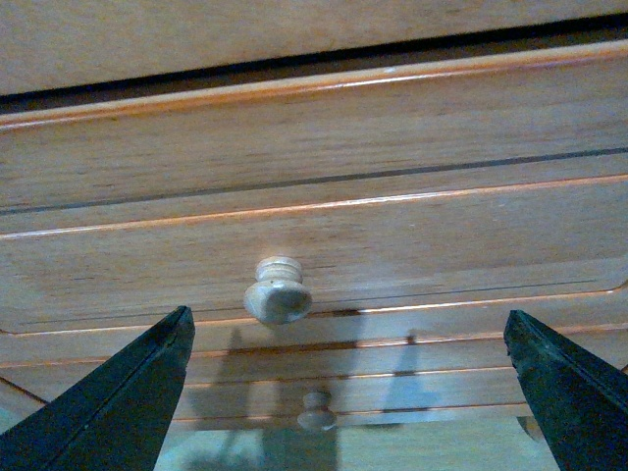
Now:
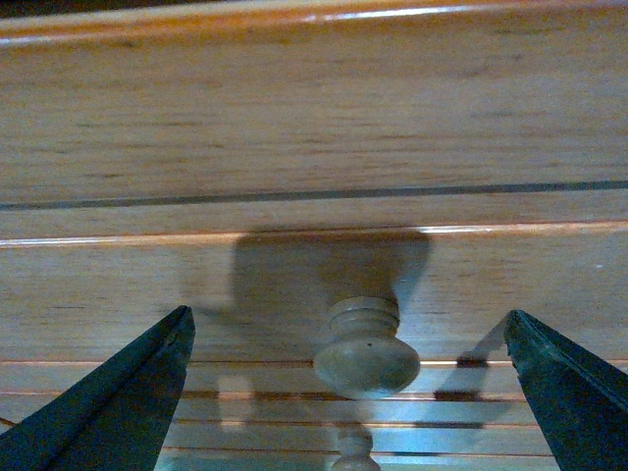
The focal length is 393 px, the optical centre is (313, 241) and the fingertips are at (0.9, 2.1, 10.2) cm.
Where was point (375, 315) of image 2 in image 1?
[281, 267]
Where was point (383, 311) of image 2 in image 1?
[287, 265]
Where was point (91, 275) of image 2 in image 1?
[98, 251]
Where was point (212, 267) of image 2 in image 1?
[174, 240]
